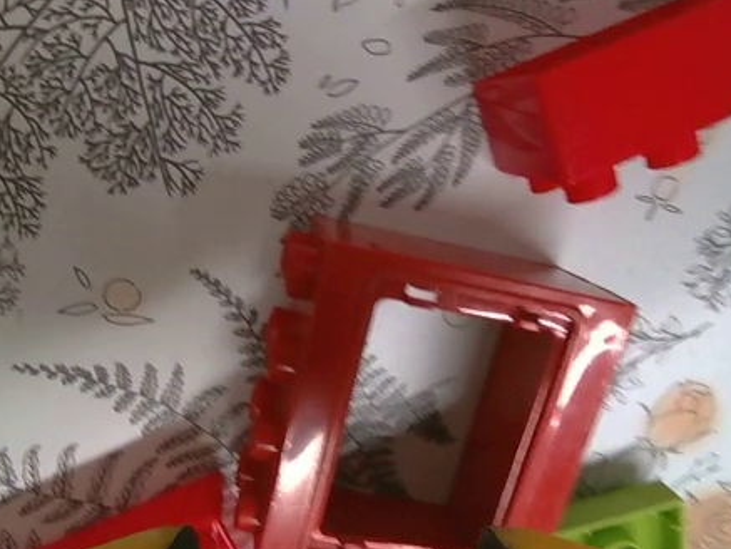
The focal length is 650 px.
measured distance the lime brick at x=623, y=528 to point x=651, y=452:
20 millimetres.
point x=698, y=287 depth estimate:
156 millimetres.
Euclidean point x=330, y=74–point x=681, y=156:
66 millimetres.
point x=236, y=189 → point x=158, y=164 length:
16 millimetres.
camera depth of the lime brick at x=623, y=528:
159 millimetres.
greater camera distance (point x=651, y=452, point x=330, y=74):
Point x=651, y=452.
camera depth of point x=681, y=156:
118 millimetres.
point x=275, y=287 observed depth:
138 millimetres.
